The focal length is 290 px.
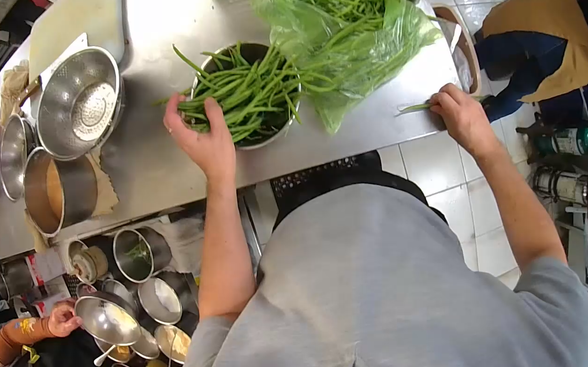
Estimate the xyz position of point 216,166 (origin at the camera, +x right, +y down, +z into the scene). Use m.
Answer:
(-0.106, -0.024, 0.383)

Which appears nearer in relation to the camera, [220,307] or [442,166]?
[220,307]

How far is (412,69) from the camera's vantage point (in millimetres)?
449

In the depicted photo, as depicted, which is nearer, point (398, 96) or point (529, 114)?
point (398, 96)

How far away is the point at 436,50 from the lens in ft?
1.43

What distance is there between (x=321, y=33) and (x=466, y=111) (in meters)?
0.27

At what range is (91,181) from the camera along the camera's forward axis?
51.9 cm

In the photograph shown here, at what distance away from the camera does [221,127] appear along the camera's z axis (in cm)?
37.7

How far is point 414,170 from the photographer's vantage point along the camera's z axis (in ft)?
4.19

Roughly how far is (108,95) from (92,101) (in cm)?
4.6

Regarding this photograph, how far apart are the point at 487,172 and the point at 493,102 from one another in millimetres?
853

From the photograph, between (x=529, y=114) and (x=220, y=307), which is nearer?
(x=220, y=307)

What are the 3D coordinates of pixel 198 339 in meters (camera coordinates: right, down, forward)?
(-0.117, 0.193, 0.303)

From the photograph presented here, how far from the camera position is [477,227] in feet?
4.01

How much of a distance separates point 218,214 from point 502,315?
0.36 m

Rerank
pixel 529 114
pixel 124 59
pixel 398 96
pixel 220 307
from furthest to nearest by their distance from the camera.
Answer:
pixel 529 114 > pixel 124 59 > pixel 398 96 > pixel 220 307

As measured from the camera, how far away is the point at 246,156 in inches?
20.36

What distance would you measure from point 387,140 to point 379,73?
124 millimetres

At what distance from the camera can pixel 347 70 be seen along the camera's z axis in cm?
39.3

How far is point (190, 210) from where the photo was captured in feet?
2.04

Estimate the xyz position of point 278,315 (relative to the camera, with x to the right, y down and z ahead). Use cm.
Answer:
(-1.6, 13.6, 27.2)

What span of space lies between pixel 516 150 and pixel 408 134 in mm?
1165

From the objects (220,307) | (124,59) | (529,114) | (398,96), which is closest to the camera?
(220,307)
